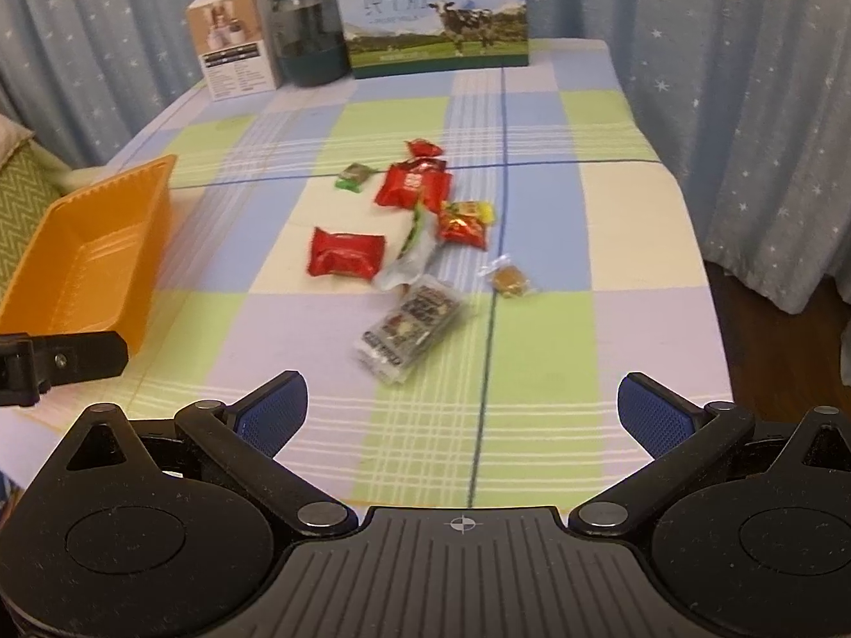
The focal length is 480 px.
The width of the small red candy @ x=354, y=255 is 3.6 cm.
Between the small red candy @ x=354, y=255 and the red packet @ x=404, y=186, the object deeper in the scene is the red packet.
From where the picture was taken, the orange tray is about 45.0 cm away.
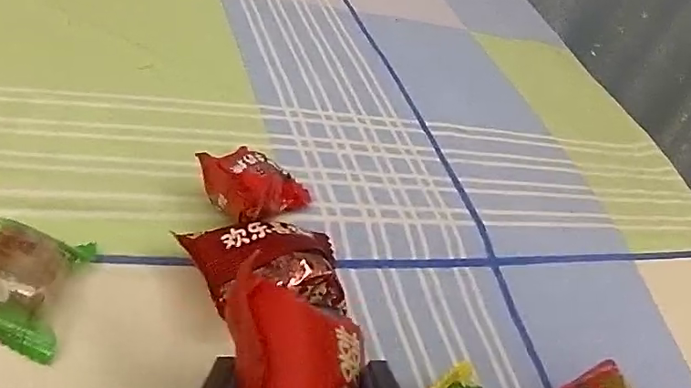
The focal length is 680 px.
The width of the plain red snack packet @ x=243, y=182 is 2.8 cm.
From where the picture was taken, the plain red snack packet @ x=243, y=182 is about 20.7 cm away.
